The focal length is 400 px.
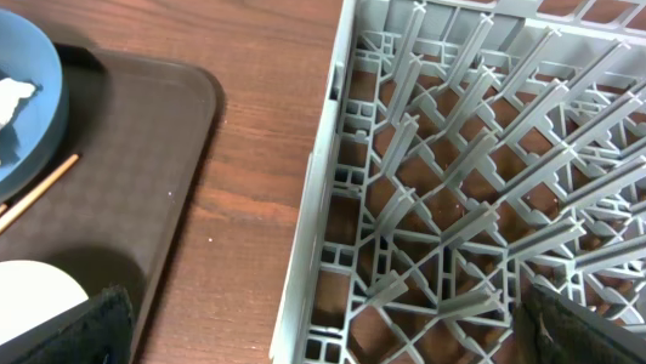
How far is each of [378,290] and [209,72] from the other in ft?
0.842

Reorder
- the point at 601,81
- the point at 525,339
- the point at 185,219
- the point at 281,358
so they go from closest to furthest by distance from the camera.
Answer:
1. the point at 525,339
2. the point at 281,358
3. the point at 185,219
4. the point at 601,81

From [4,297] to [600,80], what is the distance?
0.534 metres

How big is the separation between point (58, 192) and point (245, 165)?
15.3 centimetres

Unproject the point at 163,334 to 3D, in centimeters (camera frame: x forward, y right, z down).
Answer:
(28.4, -11.5, 11.0)

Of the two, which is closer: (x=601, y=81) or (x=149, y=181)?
(x=149, y=181)

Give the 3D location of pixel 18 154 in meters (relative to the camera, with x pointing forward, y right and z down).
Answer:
(0.324, -0.255, -0.023)

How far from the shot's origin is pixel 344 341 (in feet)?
0.894

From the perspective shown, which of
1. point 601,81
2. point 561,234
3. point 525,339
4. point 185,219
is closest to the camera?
point 525,339

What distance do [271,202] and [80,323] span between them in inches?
10.07

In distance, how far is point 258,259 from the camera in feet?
1.020

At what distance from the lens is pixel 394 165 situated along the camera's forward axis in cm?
31.6

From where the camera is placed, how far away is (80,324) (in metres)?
0.076

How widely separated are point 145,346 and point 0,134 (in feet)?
0.736

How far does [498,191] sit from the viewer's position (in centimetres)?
33.6

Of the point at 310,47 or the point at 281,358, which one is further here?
the point at 310,47

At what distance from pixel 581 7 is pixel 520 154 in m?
0.137

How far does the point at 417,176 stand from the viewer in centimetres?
33.9

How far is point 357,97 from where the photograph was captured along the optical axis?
1.207 feet

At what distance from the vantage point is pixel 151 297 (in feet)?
0.937

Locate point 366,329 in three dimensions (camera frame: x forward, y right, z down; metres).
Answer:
(0.287, 0.031, 0.107)

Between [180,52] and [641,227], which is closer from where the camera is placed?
[641,227]

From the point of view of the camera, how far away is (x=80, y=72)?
36.7cm
